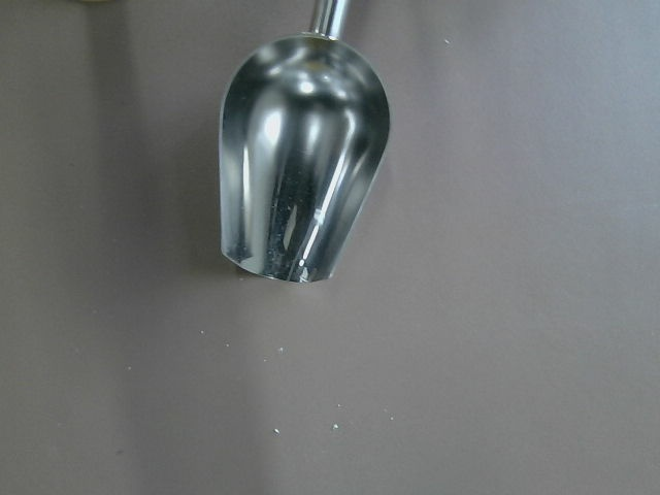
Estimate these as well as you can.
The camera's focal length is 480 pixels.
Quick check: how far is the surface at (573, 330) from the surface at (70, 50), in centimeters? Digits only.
37.6
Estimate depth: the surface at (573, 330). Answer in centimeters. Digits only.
31.7
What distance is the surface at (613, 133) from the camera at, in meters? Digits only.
0.310
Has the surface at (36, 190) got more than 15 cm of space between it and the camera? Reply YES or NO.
YES
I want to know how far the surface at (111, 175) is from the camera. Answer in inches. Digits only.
12.2
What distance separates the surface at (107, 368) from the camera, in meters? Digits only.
0.318
